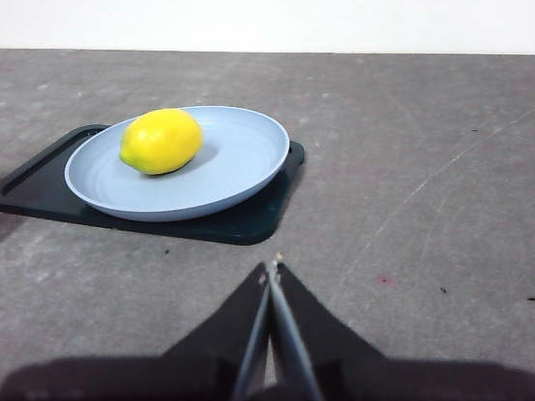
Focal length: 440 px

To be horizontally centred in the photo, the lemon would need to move right.
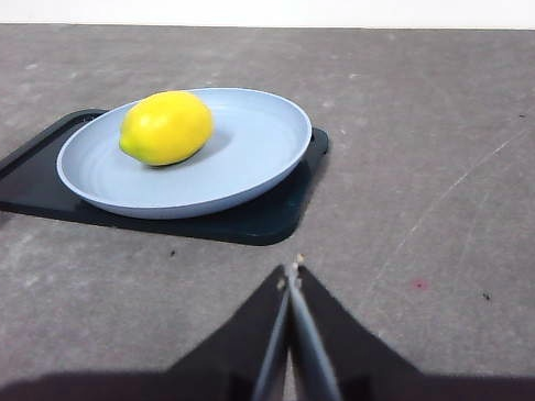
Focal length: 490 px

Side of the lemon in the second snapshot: left.
